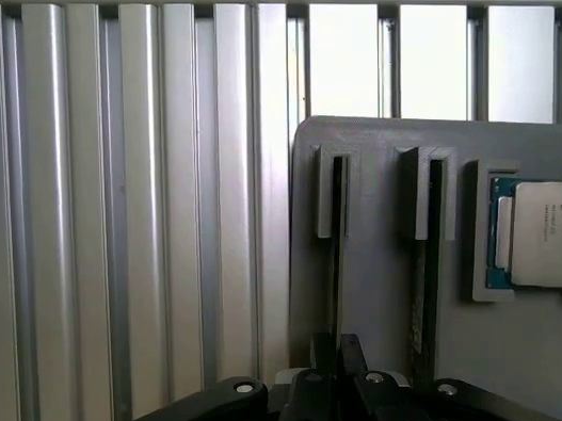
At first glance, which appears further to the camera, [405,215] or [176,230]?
[176,230]

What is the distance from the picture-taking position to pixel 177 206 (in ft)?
0.610

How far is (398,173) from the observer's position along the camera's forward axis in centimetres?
17.3

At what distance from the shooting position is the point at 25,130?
0.618 ft

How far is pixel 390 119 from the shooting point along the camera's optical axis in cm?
17.5

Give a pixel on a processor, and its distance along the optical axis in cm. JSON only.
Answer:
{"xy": [550, 233], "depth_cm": 15.9}

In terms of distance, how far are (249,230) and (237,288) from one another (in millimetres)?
26

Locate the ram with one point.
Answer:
(336, 244)

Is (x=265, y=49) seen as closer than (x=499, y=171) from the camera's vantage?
No

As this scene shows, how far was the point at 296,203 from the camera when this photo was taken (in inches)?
6.97

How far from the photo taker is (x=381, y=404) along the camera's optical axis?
9.2cm

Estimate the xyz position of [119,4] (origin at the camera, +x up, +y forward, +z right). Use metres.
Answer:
(0.089, 0.187, -0.070)

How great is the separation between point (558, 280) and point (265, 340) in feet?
0.405

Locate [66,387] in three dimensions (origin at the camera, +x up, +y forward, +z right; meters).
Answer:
(-0.078, 0.186, -0.095)

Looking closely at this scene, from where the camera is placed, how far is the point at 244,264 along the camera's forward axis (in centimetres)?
18.5

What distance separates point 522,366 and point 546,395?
0.018 metres

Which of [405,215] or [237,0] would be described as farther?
[237,0]

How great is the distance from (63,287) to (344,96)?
0.489ft

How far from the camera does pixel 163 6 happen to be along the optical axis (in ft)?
0.613
